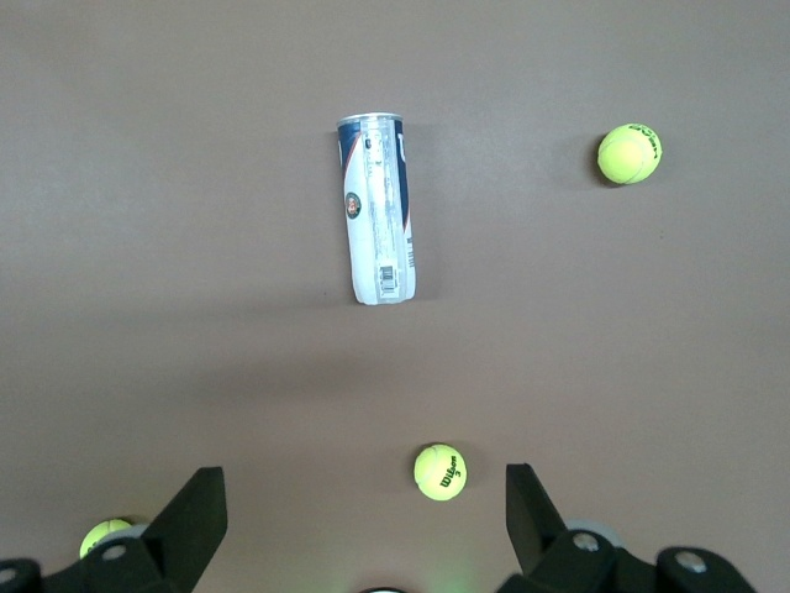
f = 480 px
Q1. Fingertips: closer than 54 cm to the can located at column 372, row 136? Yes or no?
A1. Yes.

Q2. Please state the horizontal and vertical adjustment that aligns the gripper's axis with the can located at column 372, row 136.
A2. Left by 1.3 cm / up by 19.1 cm.

